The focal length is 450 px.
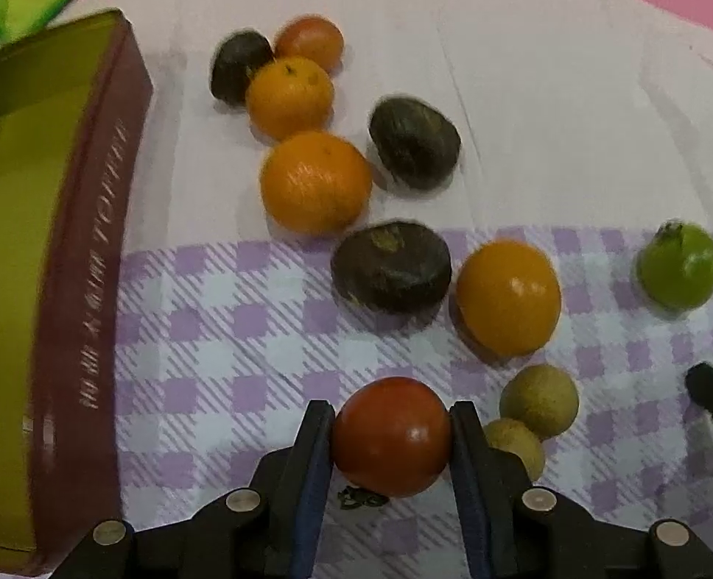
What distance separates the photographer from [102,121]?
0.149 metres

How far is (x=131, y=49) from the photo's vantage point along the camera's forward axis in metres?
0.169

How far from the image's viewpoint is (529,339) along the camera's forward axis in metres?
0.135

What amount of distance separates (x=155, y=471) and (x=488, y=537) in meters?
0.117

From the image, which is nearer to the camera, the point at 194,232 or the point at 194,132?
the point at 194,232

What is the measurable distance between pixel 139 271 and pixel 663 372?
21.6 cm

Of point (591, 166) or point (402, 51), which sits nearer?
point (591, 166)

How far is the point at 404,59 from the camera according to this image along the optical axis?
215 mm

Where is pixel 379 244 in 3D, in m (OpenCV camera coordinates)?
(0.007, -0.014, 0.142)

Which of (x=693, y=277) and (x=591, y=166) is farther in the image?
(x=591, y=166)

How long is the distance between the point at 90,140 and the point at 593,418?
8.34 inches

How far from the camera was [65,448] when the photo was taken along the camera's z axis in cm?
10.8

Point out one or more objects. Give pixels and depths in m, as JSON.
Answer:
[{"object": "red tomato", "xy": [392, 436], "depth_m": 0.102}, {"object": "purple-checked cloth", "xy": [219, 335], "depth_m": 0.157}, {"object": "orange", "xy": [508, 297], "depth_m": 0.133}, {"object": "dark brown fruit", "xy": [390, 267], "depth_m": 0.138}, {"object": "small red-orange fruit", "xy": [308, 44], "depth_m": 0.186}]

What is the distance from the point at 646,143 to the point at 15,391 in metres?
0.324

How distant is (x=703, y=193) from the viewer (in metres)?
0.188

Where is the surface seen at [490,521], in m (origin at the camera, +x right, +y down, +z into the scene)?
(0.023, 0.041, 0.071)

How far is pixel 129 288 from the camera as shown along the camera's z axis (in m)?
0.163

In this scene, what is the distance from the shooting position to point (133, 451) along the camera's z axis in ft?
0.458
